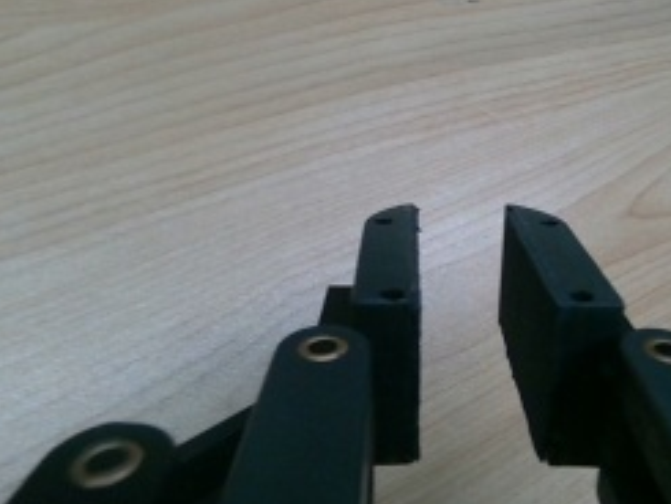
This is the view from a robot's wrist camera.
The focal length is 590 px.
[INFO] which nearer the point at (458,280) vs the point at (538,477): The point at (538,477).
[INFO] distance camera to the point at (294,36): 7.7 inches.
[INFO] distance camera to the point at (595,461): 3.0 inches.
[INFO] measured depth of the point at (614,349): 2.8 inches.
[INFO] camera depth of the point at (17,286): 5.3 inches.
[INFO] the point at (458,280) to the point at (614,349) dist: 3.3 inches.
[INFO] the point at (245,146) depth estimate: 6.6 inches.
